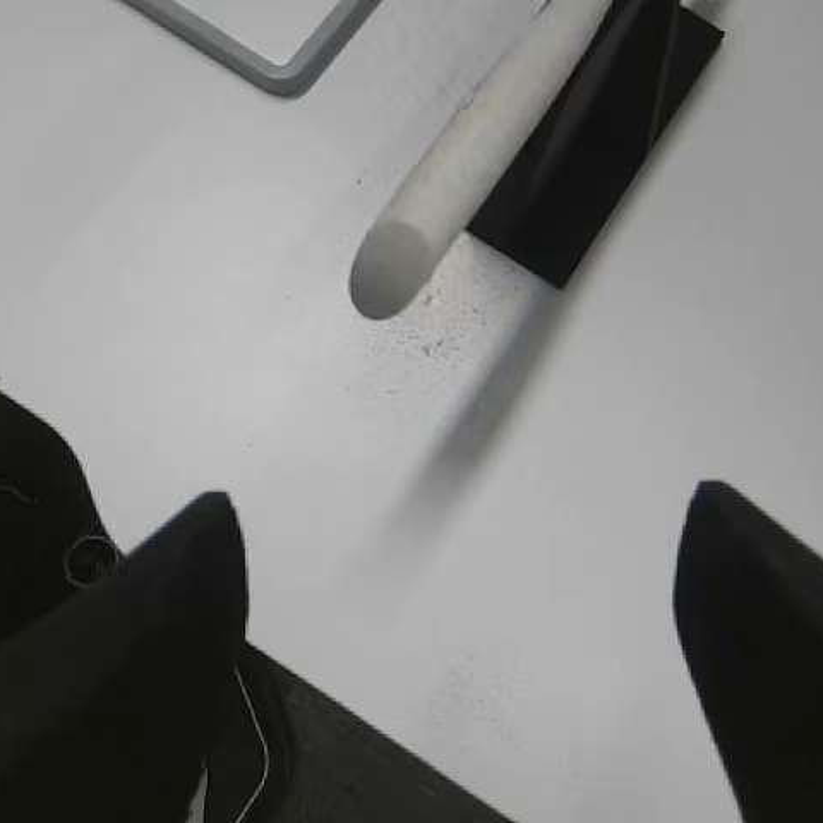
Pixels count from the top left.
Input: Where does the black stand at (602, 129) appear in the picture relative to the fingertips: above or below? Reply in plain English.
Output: The black stand at (602, 129) appears above the fingertips in the picture.
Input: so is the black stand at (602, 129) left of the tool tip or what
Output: No
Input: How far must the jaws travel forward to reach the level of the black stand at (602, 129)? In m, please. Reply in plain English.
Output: Measured along the approach axis, the fingertips are short of the black stand at (602, 129) by 0.28 m.
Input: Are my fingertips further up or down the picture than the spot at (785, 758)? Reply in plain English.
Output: In the picture, the fingertips appear further up.
